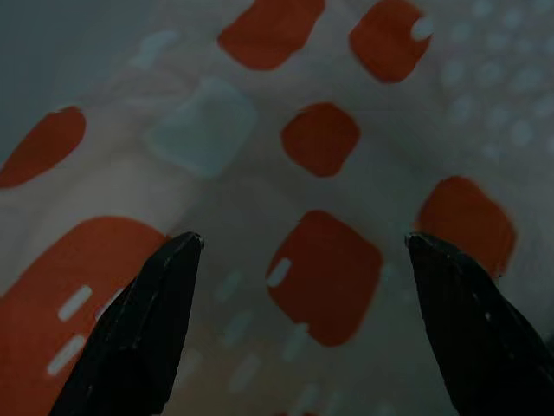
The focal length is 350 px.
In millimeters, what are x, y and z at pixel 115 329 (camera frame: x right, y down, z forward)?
(-32, 24, 68)

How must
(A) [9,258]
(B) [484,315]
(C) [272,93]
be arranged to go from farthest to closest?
(C) [272,93] > (A) [9,258] > (B) [484,315]

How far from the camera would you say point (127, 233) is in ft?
0.41

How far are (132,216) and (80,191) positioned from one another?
2.2cm

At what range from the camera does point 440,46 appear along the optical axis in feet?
0.62

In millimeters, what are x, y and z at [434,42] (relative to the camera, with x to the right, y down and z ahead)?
(83, -88, 188)

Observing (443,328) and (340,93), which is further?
(340,93)

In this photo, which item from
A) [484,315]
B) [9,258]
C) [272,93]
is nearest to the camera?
[484,315]

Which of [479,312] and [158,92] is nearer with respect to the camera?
[479,312]

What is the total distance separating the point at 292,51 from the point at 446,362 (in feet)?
0.47

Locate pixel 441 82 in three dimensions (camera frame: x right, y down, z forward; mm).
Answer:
(86, -66, 187)

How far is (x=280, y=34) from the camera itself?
168 mm

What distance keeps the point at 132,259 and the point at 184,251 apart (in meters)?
0.04

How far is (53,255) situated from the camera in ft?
0.39

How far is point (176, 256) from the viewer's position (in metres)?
0.09

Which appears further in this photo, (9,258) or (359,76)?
(359,76)

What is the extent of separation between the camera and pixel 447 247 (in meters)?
0.09

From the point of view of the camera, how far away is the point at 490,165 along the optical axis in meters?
0.18

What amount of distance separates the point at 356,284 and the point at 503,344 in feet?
0.26

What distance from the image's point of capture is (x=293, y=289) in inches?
5.53

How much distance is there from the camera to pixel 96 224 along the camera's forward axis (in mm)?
124

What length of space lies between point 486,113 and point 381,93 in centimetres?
6.3

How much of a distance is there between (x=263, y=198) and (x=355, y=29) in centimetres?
10.1
